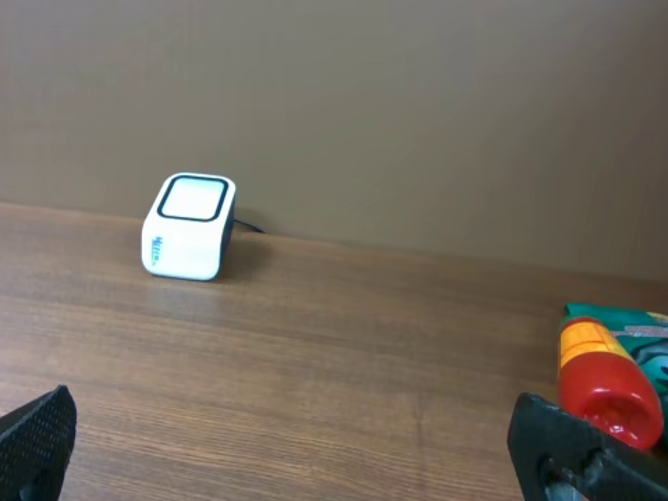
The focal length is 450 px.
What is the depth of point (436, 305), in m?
0.503
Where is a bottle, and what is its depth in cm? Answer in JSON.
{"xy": [607, 391], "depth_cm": 31.1}
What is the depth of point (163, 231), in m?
0.493
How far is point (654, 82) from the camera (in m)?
0.511
